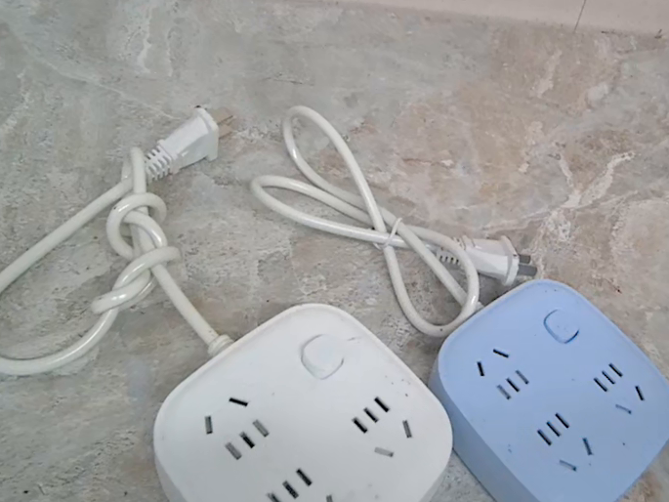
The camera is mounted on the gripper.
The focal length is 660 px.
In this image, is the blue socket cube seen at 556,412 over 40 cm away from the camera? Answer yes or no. no
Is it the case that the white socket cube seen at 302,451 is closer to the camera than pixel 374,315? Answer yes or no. yes
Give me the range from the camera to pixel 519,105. Pixel 519,105 has a depth from the camera of 47.1 cm.
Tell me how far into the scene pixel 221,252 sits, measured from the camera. The camera is separated from pixel 221,252 by 35.8 cm.
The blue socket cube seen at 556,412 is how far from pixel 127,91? The blue socket cube seen at 556,412 lies at a distance from pixel 127,91 of about 31.4 cm.
